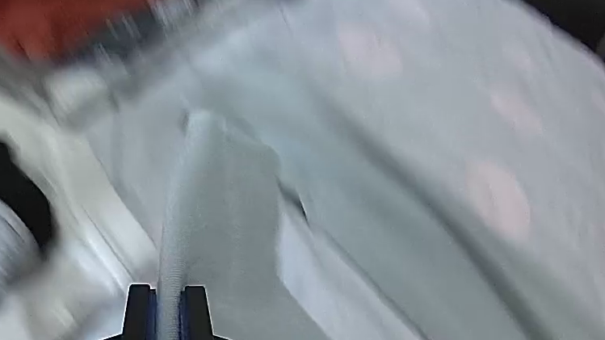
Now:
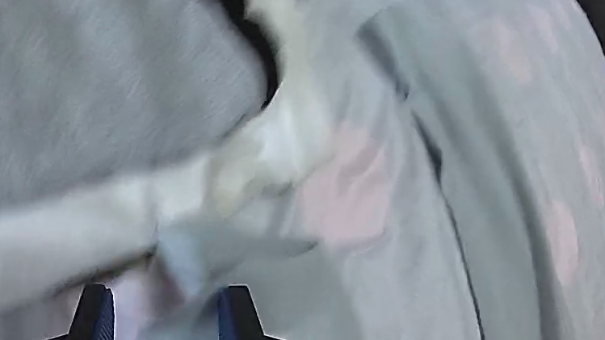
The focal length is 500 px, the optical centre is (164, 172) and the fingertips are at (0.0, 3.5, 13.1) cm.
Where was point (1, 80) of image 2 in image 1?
out of view
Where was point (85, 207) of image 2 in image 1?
out of view
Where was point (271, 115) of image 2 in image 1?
[73, 242]
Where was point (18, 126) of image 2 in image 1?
out of view
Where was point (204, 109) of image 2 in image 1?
out of view
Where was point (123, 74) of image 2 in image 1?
out of view
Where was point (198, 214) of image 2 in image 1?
out of view
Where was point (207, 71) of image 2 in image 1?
out of view
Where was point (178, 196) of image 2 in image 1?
[5, 335]
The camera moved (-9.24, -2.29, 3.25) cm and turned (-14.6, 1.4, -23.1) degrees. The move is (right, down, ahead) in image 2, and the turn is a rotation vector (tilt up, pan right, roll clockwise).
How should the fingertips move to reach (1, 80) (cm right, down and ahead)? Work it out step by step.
Match in image 1: out of view, so can't triangulate
Depth by eye ≈ 13.6 cm
Right of the camera ≈ -4.7 cm
Down from the camera ≈ -2.6 cm
From the fingertips = (right, down, depth) - fingertips = (-4.7, -2.6, 13.6) - (0.0, 3.5, 13.1) = (-4.7, -6.1, 0.5) cm
Between the fingers? no
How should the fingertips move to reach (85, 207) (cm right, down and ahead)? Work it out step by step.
Match in image 1: out of view, so can't triangulate
Depth by eye ≈ 16.4 cm
Right of the camera = (x - centre x) × depth / focal length = (85 - 164) × 16.4 / 500 = -2.6 cm
Down from the camera = (y - centre y) × depth / focal length = (207 - 172) × 16.4 / 500 = 1.1 cm
From the fingertips = (right, down, depth) - fingertips = (-2.6, 1.1, 16.4) - (0.0, 3.5, 13.1) = (-2.6, -2.4, 3.3) cm
Between the fingers? no
